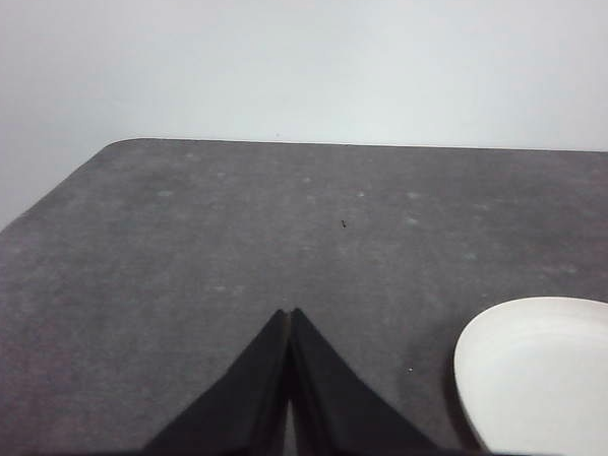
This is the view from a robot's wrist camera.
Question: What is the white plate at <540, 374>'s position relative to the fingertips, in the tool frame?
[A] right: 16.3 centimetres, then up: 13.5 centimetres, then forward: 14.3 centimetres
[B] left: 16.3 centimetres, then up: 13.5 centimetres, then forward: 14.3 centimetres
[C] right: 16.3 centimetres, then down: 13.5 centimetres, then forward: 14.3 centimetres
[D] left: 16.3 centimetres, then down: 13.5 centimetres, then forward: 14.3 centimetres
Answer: [C]

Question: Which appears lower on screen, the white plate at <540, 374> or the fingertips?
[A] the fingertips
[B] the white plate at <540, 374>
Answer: [B]

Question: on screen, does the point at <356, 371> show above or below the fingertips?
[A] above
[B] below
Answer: [B]

